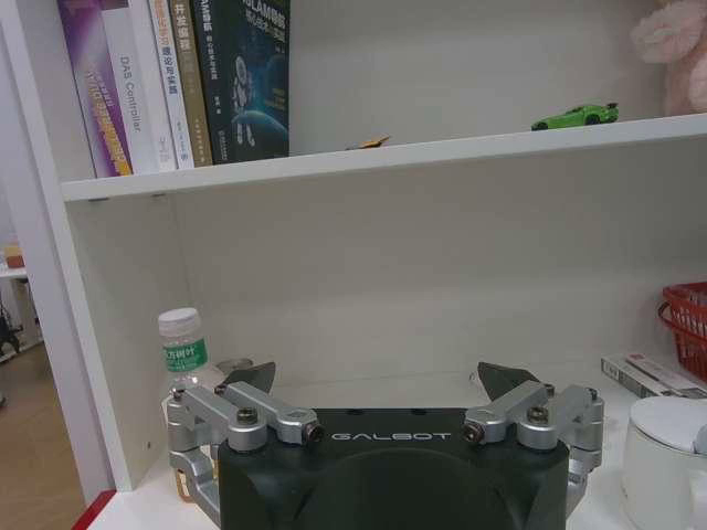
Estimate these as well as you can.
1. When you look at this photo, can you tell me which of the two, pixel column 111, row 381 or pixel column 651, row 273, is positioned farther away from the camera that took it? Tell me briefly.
That's pixel column 651, row 273.
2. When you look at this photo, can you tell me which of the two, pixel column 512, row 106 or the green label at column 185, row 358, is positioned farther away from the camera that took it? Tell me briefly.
That's pixel column 512, row 106.
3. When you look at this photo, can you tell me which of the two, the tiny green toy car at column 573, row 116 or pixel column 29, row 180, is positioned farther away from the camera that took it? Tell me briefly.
That's pixel column 29, row 180.
